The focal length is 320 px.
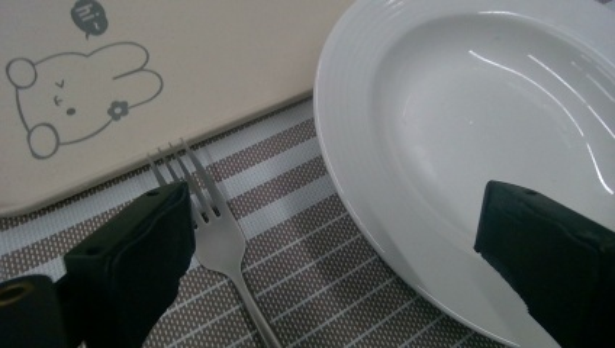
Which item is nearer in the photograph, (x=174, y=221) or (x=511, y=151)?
(x=174, y=221)

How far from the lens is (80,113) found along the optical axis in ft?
0.548

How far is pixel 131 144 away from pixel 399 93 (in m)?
0.148

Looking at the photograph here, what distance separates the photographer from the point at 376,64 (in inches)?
6.53

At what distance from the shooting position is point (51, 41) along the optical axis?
0.182m

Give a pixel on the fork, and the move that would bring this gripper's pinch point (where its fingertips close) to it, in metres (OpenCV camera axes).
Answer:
[218, 232], offset (-0.051, 0.021, 0.037)

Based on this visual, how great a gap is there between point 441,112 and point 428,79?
0.022 metres

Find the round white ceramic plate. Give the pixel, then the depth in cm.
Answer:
[464, 145], 17.7 cm

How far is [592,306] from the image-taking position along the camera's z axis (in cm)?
6.2

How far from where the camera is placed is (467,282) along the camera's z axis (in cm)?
12.4

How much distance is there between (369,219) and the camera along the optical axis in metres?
0.126

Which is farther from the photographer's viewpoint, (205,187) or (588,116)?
(588,116)

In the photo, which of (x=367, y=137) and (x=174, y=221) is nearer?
(x=174, y=221)

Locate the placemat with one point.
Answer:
[290, 239]

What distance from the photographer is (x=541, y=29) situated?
0.616ft

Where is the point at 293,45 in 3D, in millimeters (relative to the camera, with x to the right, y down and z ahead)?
(-8, -81, 198)

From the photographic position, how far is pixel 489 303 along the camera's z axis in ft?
0.393

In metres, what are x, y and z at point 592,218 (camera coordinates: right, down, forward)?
(0.151, 0.024, 0.166)

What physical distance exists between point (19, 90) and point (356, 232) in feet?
0.637

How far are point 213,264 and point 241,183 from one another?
4.2 centimetres

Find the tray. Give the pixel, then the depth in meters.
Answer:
[180,65], 0.185 meters
